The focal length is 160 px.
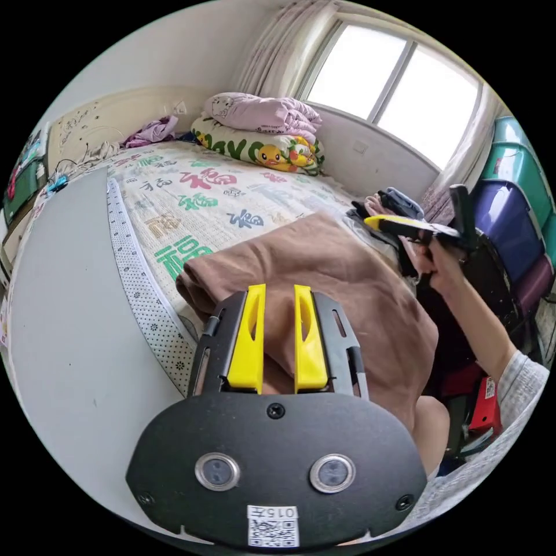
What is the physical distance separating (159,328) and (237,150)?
3.472ft

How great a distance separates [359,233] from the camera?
56.1 centimetres

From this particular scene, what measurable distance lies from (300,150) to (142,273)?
105.9cm

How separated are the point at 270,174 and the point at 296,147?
11.40 inches

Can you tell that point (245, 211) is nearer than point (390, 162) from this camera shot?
Yes

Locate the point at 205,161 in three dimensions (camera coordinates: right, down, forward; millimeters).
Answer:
(-392, -646, 663)

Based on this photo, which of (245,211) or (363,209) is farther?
(363,209)

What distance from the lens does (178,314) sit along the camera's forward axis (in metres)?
0.197

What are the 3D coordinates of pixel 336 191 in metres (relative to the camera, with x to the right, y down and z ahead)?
(0.377, -0.606, 0.942)

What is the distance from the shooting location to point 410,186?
84.6cm

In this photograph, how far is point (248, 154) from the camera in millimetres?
763

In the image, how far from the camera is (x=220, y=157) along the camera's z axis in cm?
77.0

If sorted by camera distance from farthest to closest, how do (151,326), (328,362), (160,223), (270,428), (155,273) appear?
1. (160,223)
2. (155,273)
3. (151,326)
4. (328,362)
5. (270,428)

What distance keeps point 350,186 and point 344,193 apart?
0.258 meters

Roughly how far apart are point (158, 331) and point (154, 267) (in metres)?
0.120

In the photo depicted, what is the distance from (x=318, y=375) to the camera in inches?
2.48

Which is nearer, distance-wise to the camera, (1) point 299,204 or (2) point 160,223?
(2) point 160,223

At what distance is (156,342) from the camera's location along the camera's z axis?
0.164 metres

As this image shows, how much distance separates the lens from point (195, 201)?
15.24 inches

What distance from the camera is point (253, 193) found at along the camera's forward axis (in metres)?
0.511

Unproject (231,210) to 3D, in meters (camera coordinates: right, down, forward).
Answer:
(-0.128, -0.195, 0.399)

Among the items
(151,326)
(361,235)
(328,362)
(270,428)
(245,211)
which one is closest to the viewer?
(270,428)

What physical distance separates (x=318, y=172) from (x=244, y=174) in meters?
0.728
